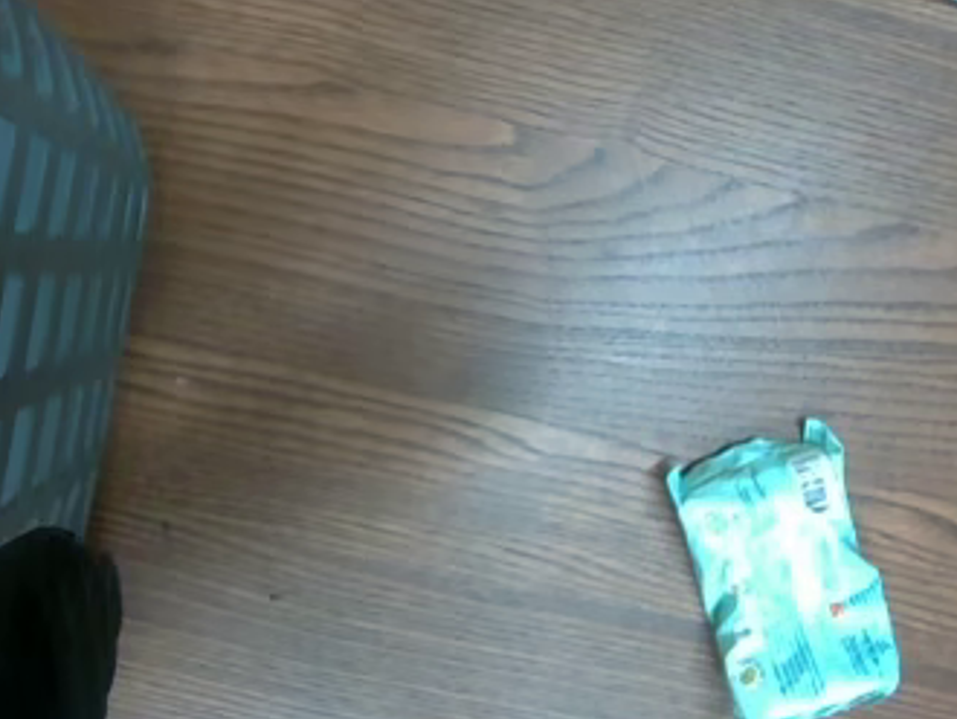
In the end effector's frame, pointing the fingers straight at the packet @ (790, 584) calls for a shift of 9.7 centimetres right and 21.8 centimetres down.
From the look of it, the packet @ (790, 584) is 38.5 centimetres from the camera.
